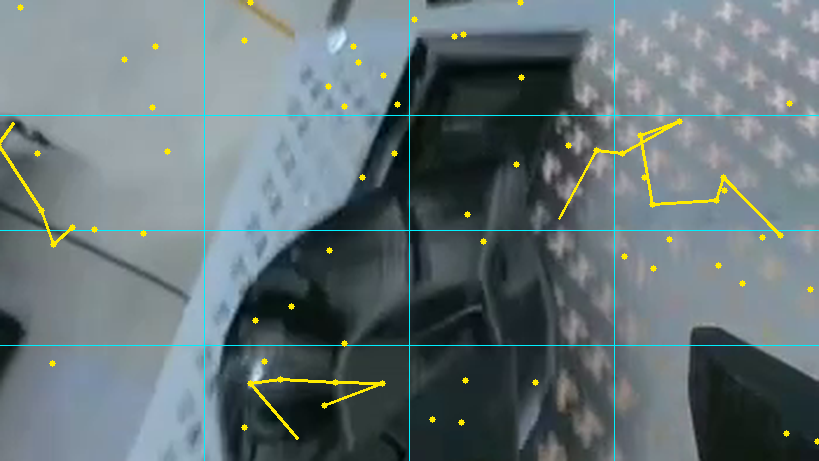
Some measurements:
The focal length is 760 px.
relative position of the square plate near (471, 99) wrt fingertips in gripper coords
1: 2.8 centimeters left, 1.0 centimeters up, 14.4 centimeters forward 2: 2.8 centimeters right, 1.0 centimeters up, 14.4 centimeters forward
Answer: 1
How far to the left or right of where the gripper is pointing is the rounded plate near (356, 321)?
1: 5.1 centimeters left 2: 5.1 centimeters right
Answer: 1
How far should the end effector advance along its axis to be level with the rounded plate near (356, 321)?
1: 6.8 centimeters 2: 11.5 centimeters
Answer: 1
